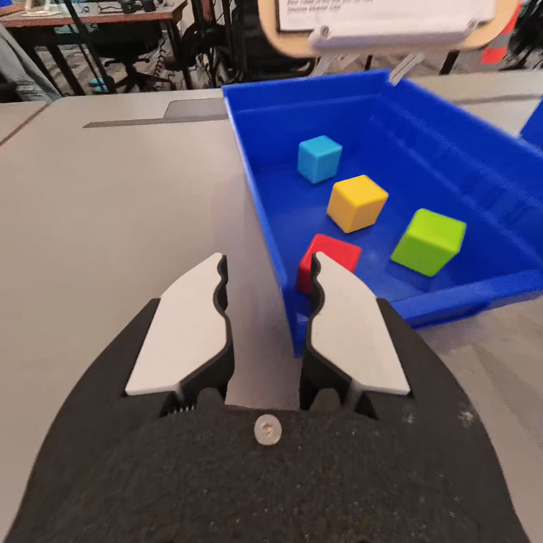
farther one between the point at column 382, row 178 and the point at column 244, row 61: The point at column 244, row 61
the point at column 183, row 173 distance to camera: 0.34 meters
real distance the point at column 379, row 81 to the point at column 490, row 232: 0.23 meters
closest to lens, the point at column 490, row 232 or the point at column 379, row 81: The point at column 490, row 232
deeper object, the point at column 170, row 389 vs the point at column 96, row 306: The point at column 96, row 306
